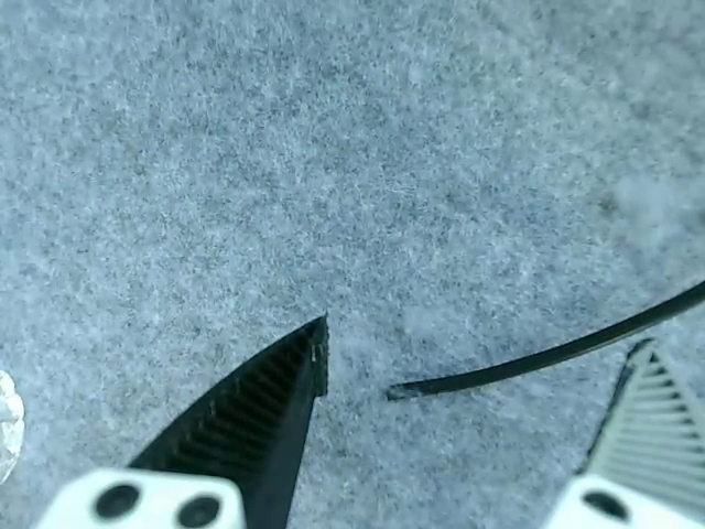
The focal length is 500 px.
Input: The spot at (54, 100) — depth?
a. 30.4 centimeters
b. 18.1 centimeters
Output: b
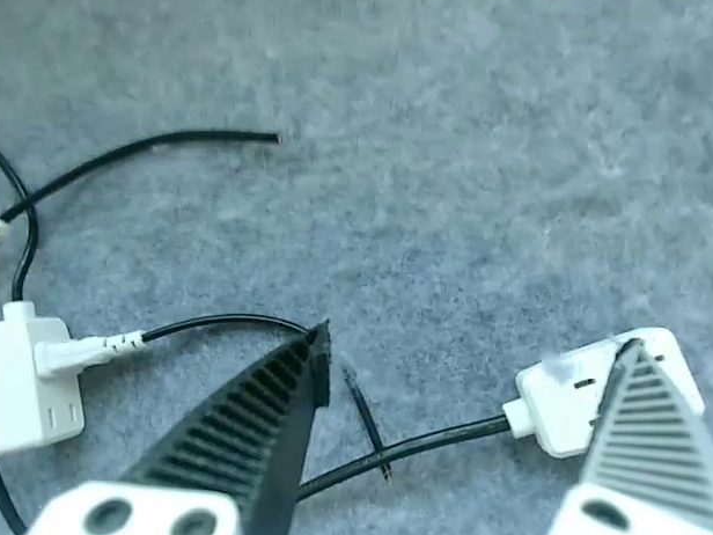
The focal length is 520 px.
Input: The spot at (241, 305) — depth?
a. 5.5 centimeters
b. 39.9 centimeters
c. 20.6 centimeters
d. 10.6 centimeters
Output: c
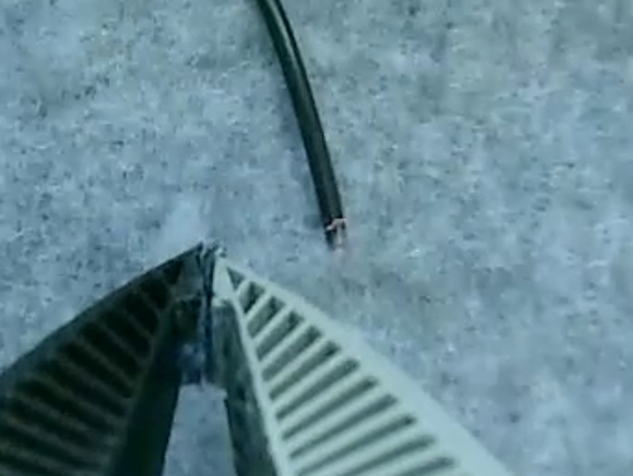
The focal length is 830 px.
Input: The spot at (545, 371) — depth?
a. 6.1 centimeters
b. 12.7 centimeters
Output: b
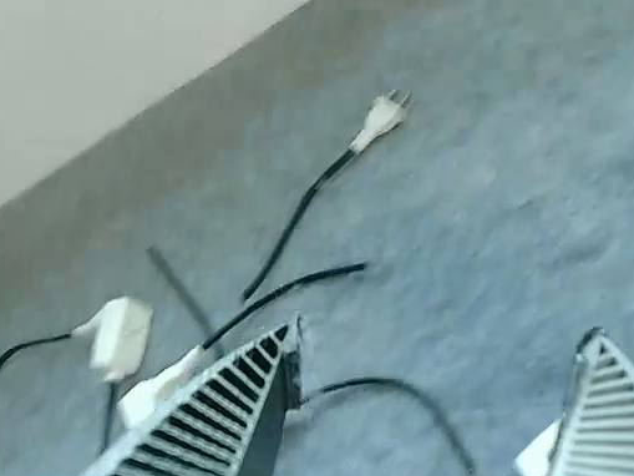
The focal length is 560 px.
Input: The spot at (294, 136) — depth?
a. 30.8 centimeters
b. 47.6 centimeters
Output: b
